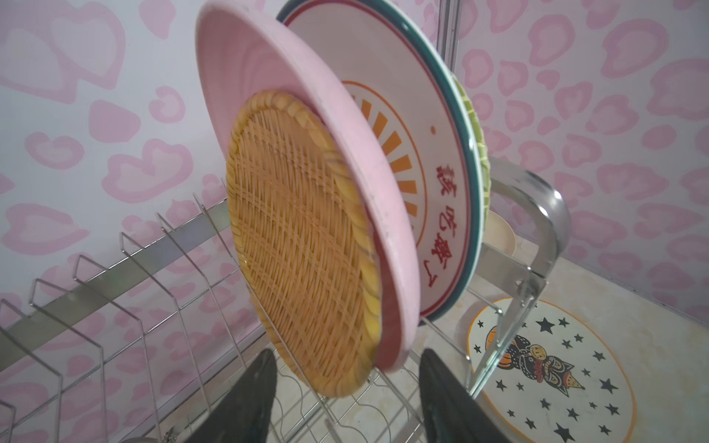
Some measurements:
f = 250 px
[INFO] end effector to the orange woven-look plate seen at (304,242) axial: 6.6 cm
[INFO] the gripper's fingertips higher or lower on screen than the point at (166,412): higher
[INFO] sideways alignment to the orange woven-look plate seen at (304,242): 2.3 cm left
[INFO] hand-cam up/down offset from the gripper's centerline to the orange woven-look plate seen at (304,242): 1.1 cm up
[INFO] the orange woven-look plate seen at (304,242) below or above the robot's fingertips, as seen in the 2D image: above
